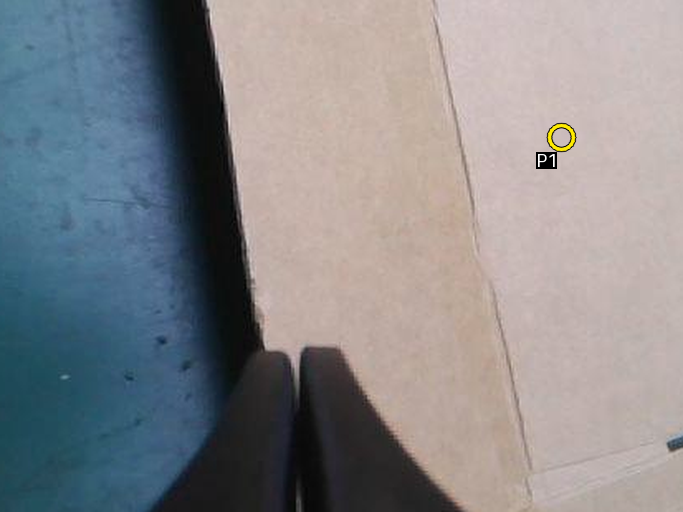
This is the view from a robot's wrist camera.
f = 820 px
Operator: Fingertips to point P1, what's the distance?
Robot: approx. 210 mm
